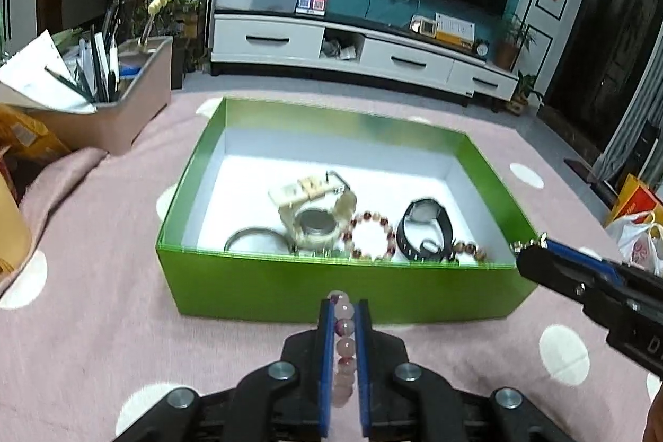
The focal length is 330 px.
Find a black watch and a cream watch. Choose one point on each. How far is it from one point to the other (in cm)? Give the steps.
Black watch: pixel (423, 211), depth ≈ 31.4 cm
Cream watch: pixel (314, 227), depth ≈ 26.8 cm
Offset across the image ≈ 10.4 cm
Depth offset = 31.4 − 26.8 = 4.6 cm
Total distance = √(offset across the image² + depth offset²) = √(10.4² + 4.6²) = 11.4 cm
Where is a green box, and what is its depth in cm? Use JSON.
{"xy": [208, 282], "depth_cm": 17.7}
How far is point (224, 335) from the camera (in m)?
0.202
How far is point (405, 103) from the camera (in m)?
1.793
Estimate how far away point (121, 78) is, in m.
0.297
